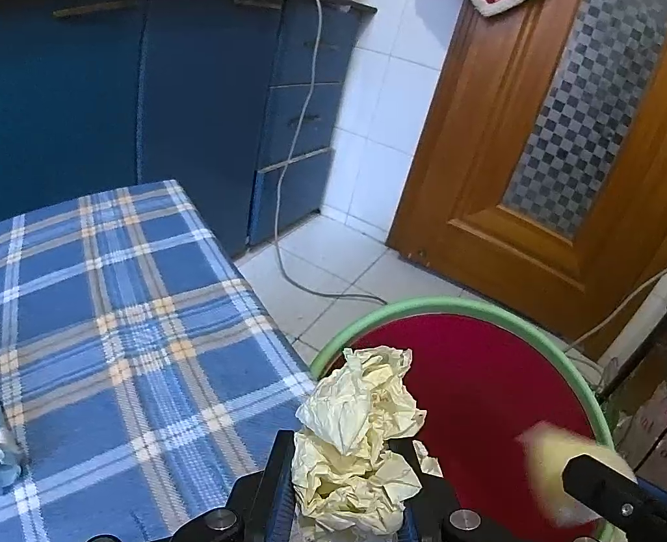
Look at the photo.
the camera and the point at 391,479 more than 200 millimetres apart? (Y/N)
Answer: N.
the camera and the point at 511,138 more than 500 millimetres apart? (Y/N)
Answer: Y.
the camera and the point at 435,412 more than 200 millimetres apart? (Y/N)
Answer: Y.
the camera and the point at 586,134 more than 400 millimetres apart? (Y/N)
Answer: Y.
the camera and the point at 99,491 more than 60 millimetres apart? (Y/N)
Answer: Y.
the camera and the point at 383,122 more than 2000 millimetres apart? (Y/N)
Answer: N.
